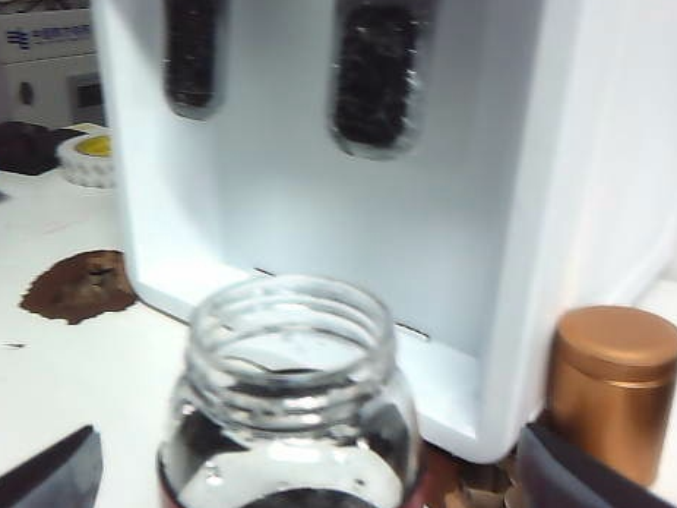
Input: What's farther from the viewpoint: the point at <168, 441> or the point at <24, 491>?
Output: the point at <168, 441>
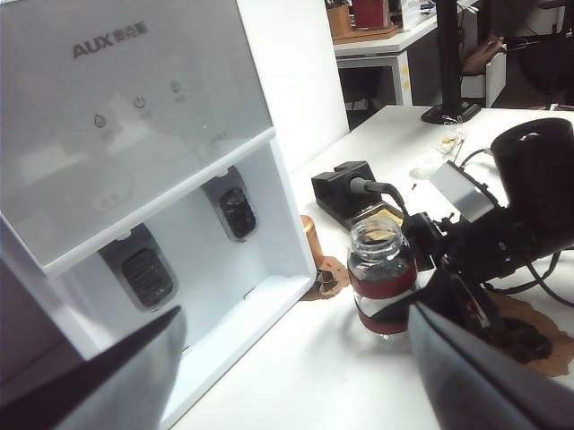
Input: What's farther from the viewpoint: the point at <422, 43> or the point at <535, 187>?
Output: the point at <422, 43>
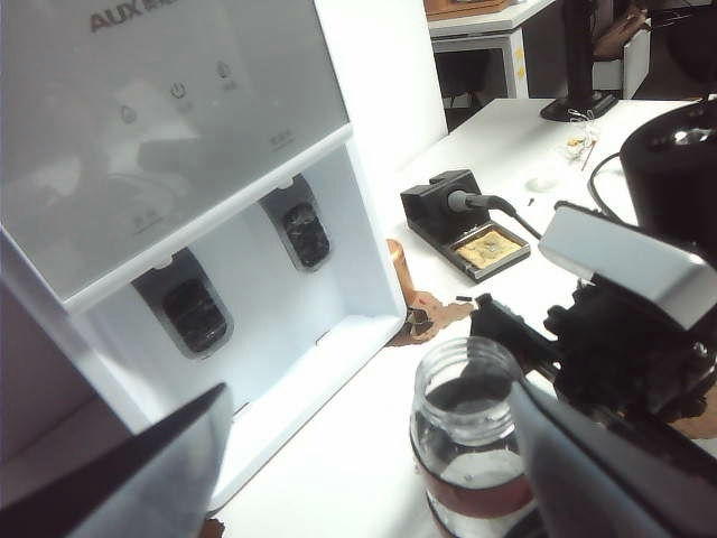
Input: What's farther from the viewpoint: the point at <530, 250> or the point at <694, 84>?
Output: the point at <694, 84>
